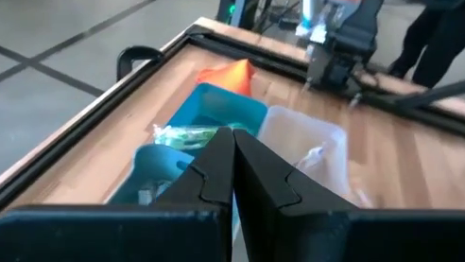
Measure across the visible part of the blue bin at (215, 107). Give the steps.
Real span: about 14.1 cm
Opposite edges: (183, 104), (265, 113)
Span in the image = sqrt((265 - 183)^2 + (113 - 104)^2) = 82 px
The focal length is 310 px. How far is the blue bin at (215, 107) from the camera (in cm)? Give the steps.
Distance from the camera = focal length * real span / span in the image = 310 * 14.1 / 82 = 53.3 cm
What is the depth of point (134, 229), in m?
0.035
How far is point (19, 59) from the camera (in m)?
2.065
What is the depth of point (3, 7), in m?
2.621
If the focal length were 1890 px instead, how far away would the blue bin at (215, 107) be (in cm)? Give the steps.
Distance from the camera = focal length * real span / span in the image = 1890 * 14.1 / 82 = 325.0 cm
